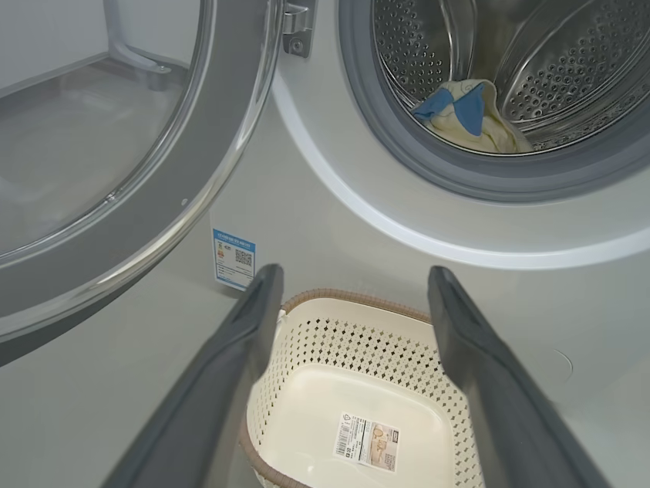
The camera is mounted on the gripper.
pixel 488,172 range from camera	14.7 inches
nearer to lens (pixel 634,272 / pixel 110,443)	pixel 634,272
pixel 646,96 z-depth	11.8 inches
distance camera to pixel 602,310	15.6 inches
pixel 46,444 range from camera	17.6 inches
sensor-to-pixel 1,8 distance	5.9 inches
